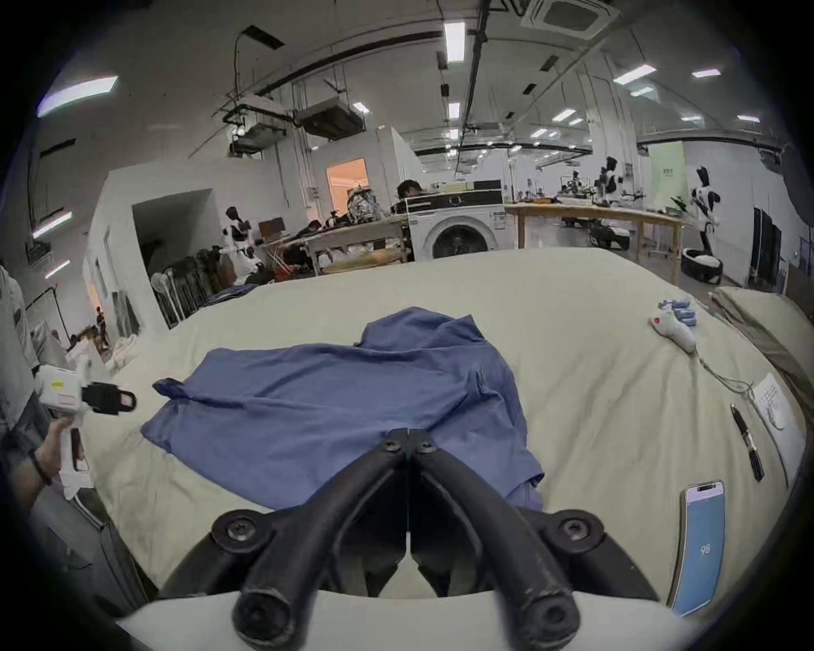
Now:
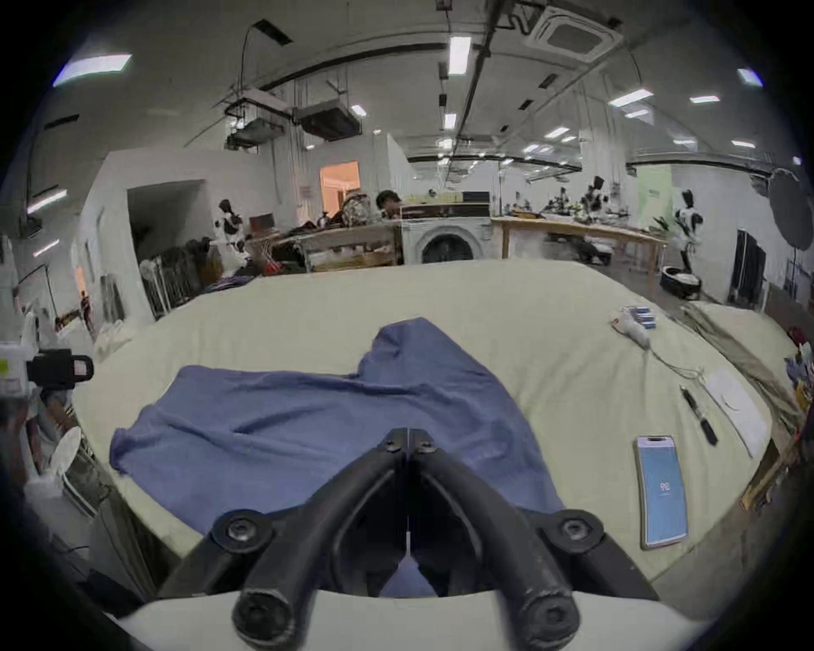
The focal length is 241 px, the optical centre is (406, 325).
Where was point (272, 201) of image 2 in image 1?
[281, 205]
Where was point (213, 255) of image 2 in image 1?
[225, 263]
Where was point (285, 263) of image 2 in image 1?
[296, 266]
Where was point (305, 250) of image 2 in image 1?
[313, 251]
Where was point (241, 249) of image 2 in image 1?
[251, 255]
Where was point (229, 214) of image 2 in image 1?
[237, 221]
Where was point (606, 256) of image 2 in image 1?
[624, 240]
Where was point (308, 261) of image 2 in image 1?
[317, 263]
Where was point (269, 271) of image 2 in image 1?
[281, 276]
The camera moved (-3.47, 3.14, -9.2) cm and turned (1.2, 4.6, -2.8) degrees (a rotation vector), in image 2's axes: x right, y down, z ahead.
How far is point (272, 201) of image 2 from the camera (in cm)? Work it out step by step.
Same point in image 1: (281, 205)
Lens distortion: too large to triangulate
Depth by eye ~ 518.1 cm
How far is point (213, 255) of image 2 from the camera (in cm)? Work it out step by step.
Same point in image 1: (225, 263)
Lens distortion: too large to triangulate
Depth by eye ~ 369.7 cm
